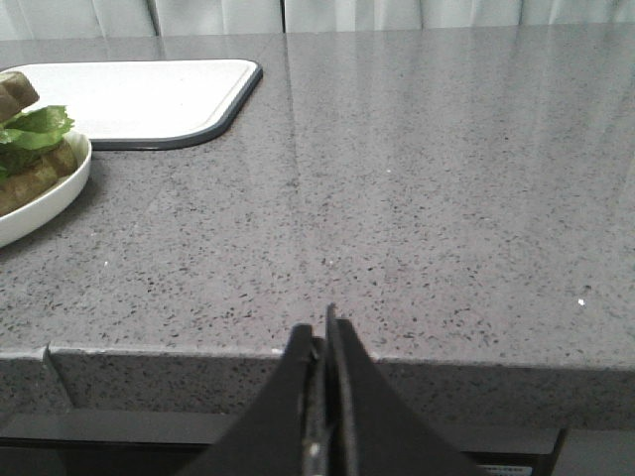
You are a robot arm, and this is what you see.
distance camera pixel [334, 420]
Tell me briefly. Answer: 92 millimeters or so.
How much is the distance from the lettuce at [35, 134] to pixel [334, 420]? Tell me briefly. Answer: Just about 271 millimeters.
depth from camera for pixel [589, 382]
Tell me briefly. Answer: Depth: 186 millimeters.
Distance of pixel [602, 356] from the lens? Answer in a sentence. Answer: It's roughly 187 millimeters from the lens.
